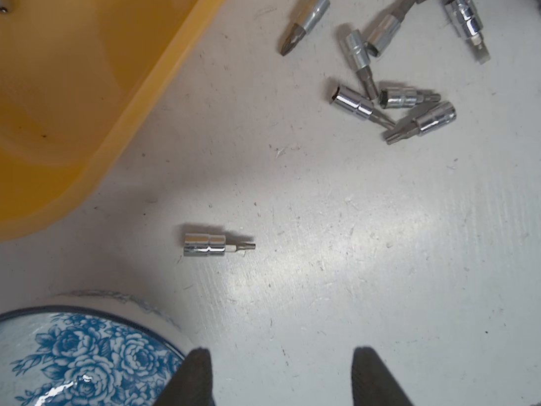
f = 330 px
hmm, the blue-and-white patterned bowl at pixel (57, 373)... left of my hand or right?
left
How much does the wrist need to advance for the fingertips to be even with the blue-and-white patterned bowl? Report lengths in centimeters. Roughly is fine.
4 cm
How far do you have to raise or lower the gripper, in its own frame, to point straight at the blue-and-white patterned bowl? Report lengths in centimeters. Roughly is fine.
8 cm down
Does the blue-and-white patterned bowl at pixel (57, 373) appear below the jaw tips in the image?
yes
